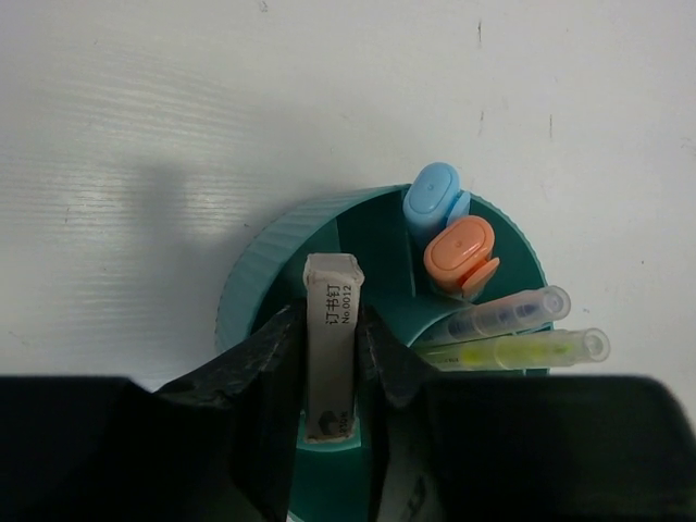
Quick one: depth of the surface at <201, 202>? -> 221 mm
Guess how far the surface at <559, 152> is from the lens. -> 318 mm
Compare the surface at <616, 295> with the surface at <171, 339>: which one is closer to the camera? -> the surface at <171, 339>
Checking: how far is the surface at <275, 103> from my camera right now? -> 230 mm
